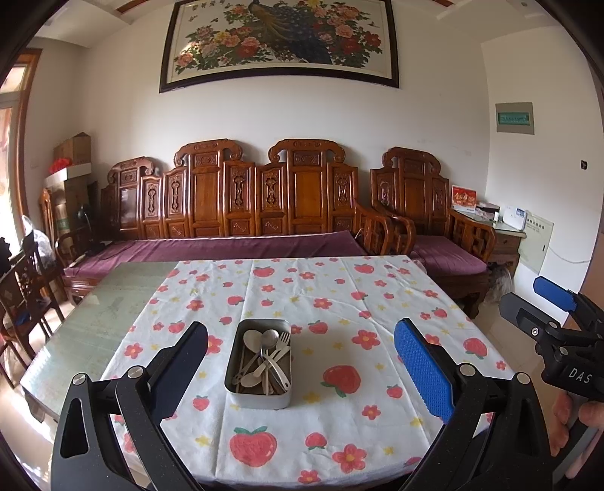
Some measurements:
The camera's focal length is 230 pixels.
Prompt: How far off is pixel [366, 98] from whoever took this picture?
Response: About 53.1 in

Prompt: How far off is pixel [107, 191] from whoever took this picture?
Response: About 54.4 in

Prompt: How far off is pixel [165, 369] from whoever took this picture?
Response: About 2.7 in

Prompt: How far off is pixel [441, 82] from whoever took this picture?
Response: About 49.7 in

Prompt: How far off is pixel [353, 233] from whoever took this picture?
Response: About 61.2 in

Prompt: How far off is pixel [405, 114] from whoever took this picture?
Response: About 54.9 in

